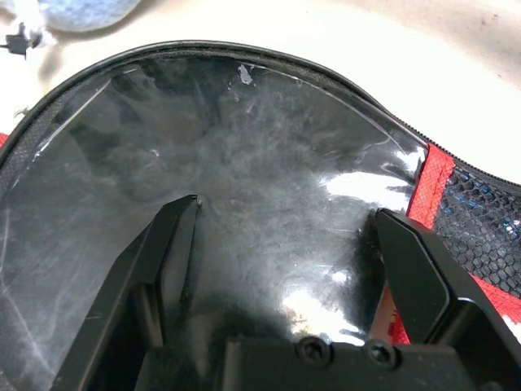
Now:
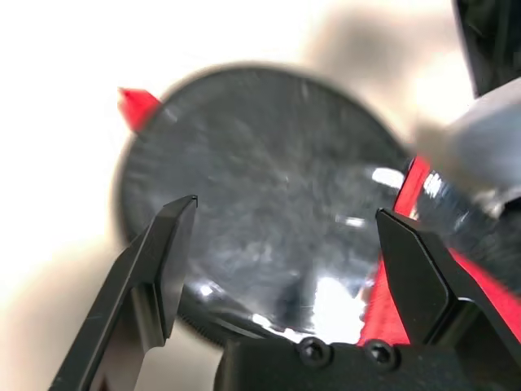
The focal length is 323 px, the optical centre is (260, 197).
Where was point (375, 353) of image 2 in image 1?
on the gripper
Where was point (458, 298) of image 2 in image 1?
on the gripper
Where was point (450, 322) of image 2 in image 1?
on the gripper
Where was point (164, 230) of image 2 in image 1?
on the gripper
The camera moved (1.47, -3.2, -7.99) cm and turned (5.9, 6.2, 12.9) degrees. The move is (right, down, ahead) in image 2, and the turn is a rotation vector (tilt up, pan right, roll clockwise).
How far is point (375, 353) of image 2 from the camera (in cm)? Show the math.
In image 1: it moves with the camera, so can't triangulate
Estimated depth: about 6.1 cm
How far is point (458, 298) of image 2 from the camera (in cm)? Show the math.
In image 1: it moves with the camera, so can't triangulate
Estimated depth: about 7.8 cm
